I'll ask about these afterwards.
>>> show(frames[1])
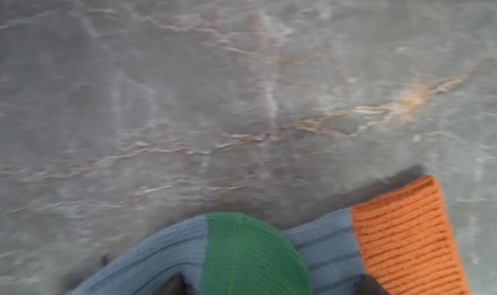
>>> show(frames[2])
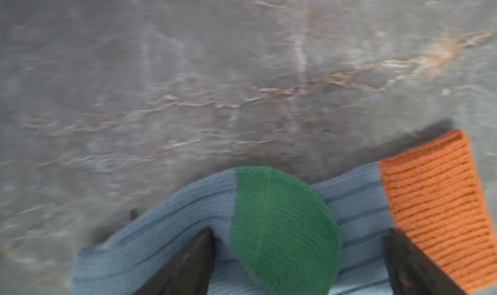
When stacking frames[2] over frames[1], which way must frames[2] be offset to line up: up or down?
down
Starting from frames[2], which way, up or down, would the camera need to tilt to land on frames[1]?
up
